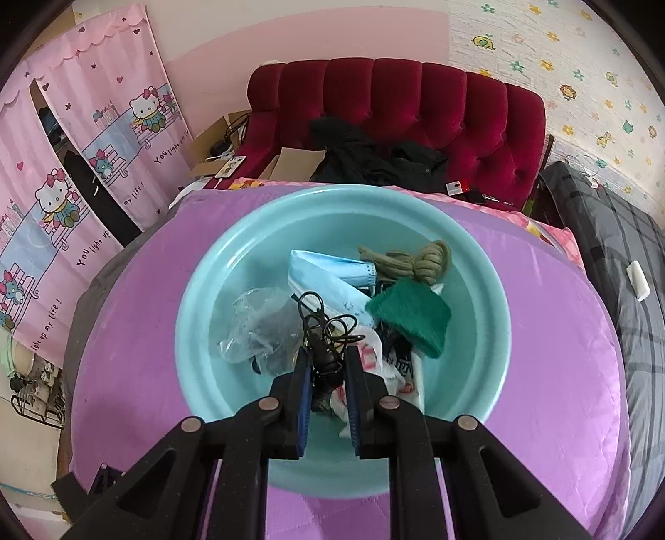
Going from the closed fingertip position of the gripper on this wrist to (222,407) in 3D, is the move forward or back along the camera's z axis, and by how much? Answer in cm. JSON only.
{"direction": "forward", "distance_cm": 3.6}

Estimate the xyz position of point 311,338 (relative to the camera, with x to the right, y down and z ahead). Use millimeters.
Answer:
(-9, 26, 131)

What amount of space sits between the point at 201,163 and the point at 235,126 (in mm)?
251

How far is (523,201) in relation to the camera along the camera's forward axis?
32.32 inches

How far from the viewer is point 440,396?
0.18 meters

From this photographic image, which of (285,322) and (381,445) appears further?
(285,322)

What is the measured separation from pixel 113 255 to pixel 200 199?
85.9 centimetres

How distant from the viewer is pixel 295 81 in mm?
771

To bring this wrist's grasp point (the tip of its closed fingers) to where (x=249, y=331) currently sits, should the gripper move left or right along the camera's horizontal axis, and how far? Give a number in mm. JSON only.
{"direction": "left", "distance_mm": 62}

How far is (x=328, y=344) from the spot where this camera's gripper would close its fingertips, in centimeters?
0.8

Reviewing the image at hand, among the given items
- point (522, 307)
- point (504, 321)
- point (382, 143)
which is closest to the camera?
point (504, 321)

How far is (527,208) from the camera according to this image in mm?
1004

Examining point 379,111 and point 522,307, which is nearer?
point 522,307

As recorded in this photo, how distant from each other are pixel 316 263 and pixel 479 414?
17.3 cm

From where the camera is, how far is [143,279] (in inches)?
13.30

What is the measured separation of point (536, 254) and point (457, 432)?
356mm

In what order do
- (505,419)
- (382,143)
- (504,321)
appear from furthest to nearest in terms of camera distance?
(382,143)
(505,419)
(504,321)

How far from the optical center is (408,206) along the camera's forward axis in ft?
0.77

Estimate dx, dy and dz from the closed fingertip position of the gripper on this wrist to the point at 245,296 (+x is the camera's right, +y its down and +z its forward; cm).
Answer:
(-7.1, -2.9, 7.8)

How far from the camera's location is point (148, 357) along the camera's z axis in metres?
0.27

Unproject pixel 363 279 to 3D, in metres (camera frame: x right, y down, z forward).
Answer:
(0.032, -0.008, 0.229)

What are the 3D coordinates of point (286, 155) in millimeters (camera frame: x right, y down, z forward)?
(-169, -534, 926)

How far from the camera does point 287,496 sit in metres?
0.19

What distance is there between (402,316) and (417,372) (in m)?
0.05

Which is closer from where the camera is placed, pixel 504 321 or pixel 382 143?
pixel 504 321

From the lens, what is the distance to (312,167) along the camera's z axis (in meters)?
0.87

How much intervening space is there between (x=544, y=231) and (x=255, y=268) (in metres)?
0.47
